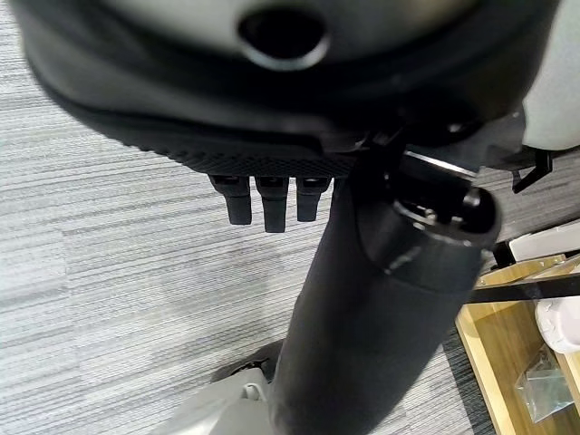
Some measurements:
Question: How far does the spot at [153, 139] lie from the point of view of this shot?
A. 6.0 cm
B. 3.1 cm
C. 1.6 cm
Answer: A

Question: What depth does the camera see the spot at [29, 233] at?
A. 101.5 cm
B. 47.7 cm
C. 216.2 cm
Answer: B

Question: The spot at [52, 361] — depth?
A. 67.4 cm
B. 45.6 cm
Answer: B

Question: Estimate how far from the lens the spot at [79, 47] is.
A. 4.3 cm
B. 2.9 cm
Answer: A

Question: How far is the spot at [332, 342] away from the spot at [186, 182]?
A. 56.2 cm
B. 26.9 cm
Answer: A

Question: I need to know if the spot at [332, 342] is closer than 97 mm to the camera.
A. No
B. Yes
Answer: B

